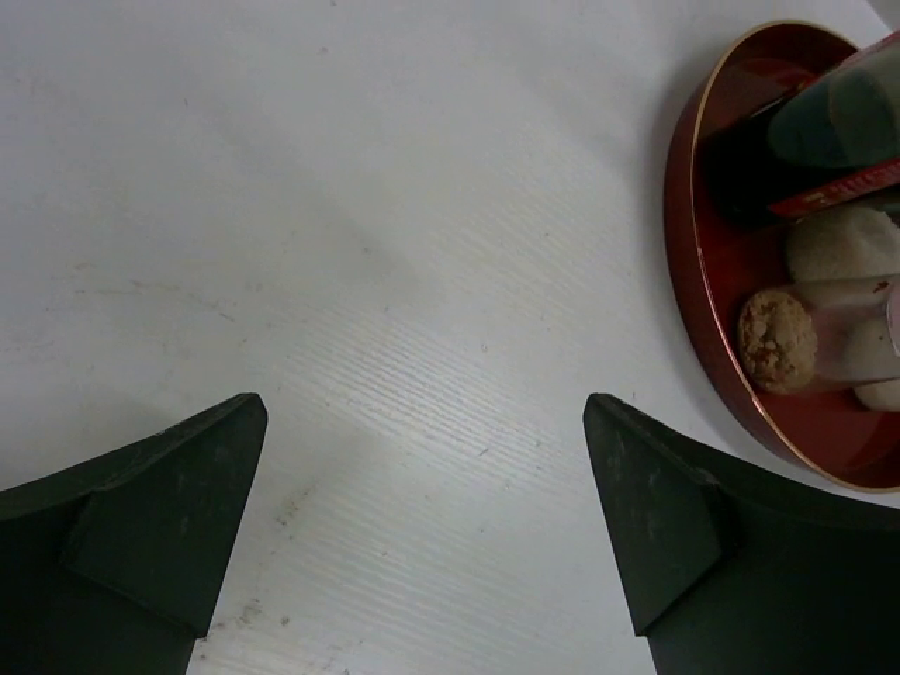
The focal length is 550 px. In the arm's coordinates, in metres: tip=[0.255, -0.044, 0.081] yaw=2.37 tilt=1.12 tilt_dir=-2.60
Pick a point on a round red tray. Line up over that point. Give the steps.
Round red tray: pixel (723, 260)
Where the gripper would land: (341, 418)
Error right in the picture ≈ 0.223 m
Error up in the picture ≈ 0.094 m
Picture right, in the arm's axes = (cos(yaw), sin(yaw)) = (cos(2.37), sin(2.37)) = (-0.717, 0.697)
Picture up, in the arm's axes = (-sin(yaw), cos(yaw)) = (-0.697, -0.717)
Move = error right * picture right + error up * picture up = 0.223 * (-0.717, 0.697) + 0.094 * (-0.697, -0.717) = (-0.225, 0.088) m
Goal = tip + move = (0.255, -0.044) + (-0.225, 0.088) = (0.030, 0.044) m
Length of the move = sqrt((-0.225)^2 + 0.088^2) = 0.242 m
Lined up already (within 0.02 m)? 0.242 >= 0.02, so no
